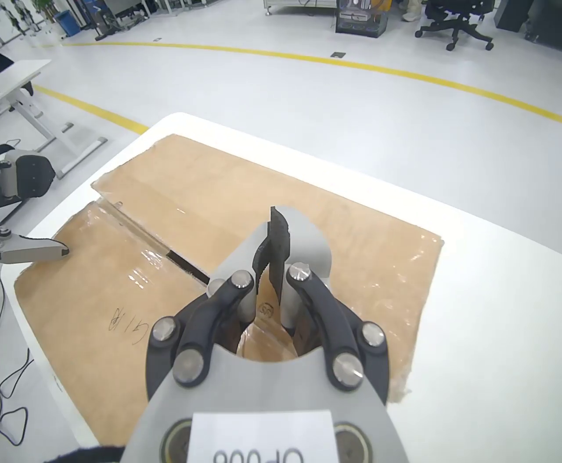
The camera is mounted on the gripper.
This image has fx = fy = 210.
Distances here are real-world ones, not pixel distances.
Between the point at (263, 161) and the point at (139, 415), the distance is 41.6 cm.
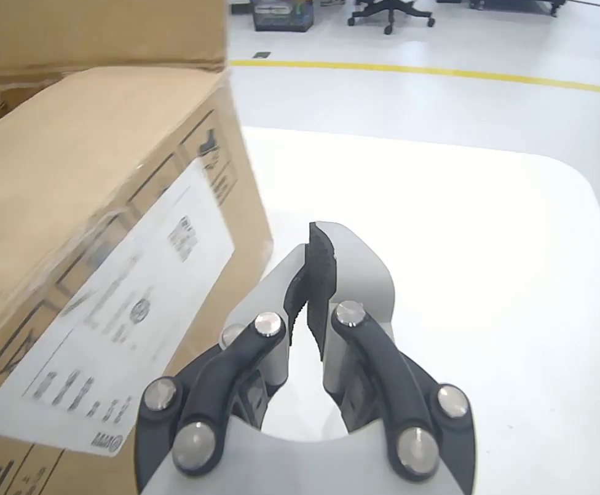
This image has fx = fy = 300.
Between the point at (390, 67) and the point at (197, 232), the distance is 208.9 cm.
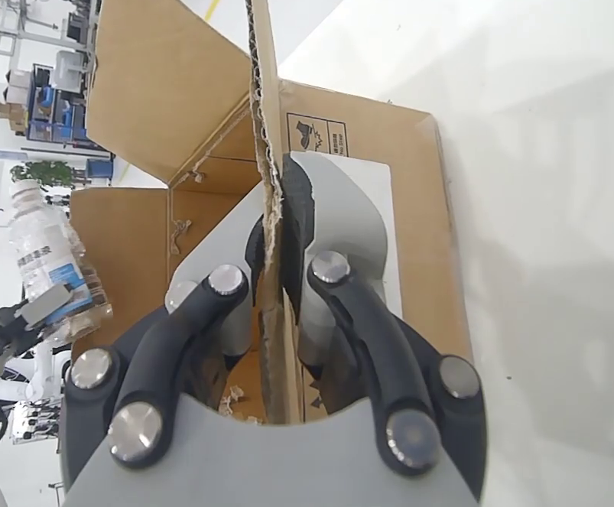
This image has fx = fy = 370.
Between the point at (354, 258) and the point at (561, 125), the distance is 21.7 cm.
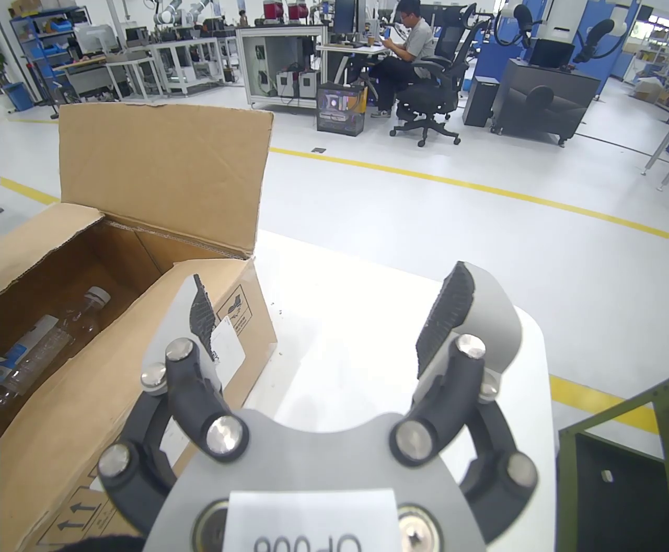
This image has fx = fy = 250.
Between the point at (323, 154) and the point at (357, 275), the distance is 207.4 cm.
